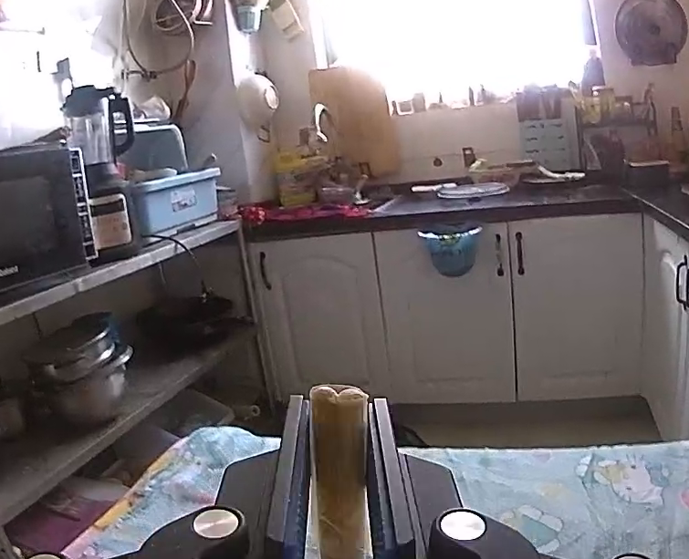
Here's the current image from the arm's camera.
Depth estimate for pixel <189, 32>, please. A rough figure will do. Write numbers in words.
One hundred eighty-eight centimetres.
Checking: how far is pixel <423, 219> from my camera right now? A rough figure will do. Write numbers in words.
One hundred sixty-five centimetres.
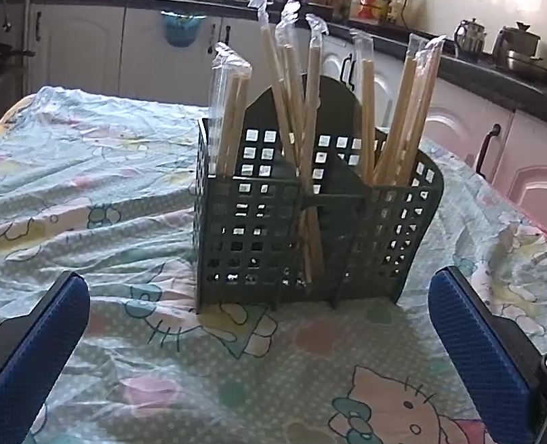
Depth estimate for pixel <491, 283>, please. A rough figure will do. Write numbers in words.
Thirty-nine centimetres.
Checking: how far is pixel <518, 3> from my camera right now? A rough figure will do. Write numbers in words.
One hundred twenty centimetres.
